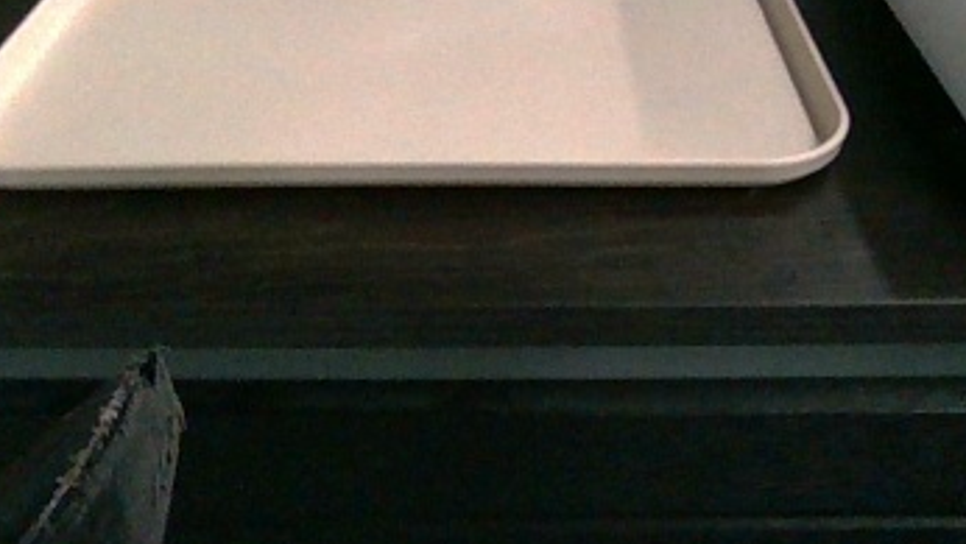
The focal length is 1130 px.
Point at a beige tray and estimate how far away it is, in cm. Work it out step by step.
Location: (414, 46)
Opposite edges: (0, 49), (810, 46)
Size in pixels = √((810 - 0)² + (49 - 46)²) = 810 px
Actual size ≈ 30.5 cm
Distance = focal length × actual size / size in pixels = 1130 × 30.5 / 810 = 42.5 cm
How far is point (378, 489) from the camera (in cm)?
34.1
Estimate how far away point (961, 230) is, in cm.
34.1
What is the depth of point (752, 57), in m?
0.432
